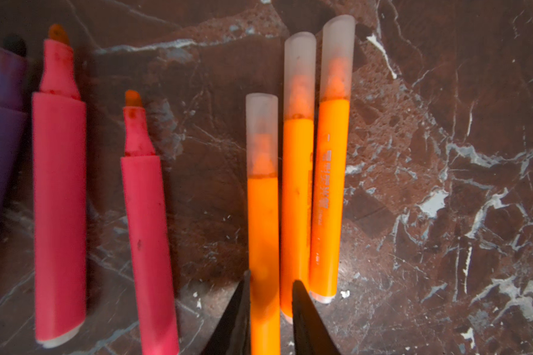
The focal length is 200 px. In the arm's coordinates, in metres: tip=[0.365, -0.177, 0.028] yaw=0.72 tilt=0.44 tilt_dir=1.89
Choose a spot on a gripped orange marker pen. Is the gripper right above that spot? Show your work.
Gripped orange marker pen: at (261, 103)
Going straight down, the gripper lands at: (268, 289)
Offset right in the picture ≈ -0.003 m
Offset up in the picture ≈ 0.082 m
Picture right, in the arm's axes = (cos(yaw), sin(yaw)) = (cos(0.72), sin(0.72)) = (0.752, 0.659)
Picture up, in the arm's axes = (-sin(yaw), cos(yaw)) = (-0.659, 0.752)
Move = offset right × picture right + offset up × picture up = -0.003 × (0.752, 0.659) + 0.082 × (-0.659, 0.752) = (-0.056, 0.060) m
Target = tip + move = (0.365, -0.177) + (-0.056, 0.060) = (0.309, -0.117) m
Distance to move = √((-0.056)² + 0.060²) = 0.082 m
Lined up (within 0.02 m)? 0.082 ≥ 0.02, so no
